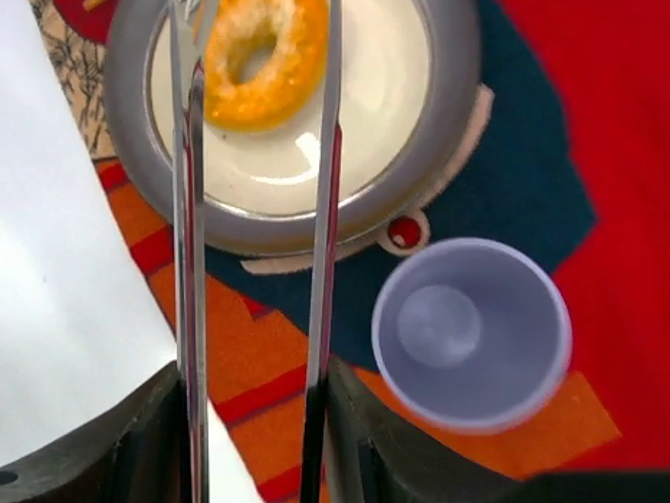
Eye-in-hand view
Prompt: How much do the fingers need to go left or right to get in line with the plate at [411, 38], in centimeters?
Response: 8.5 to the right

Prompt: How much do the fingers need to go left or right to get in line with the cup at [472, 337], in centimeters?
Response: 11.9 to the right

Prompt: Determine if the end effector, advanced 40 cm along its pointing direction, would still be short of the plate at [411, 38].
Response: nope

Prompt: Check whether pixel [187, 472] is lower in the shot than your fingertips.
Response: yep

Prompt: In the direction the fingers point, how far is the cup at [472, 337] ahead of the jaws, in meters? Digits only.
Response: 0.110

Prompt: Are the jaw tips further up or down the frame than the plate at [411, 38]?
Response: down

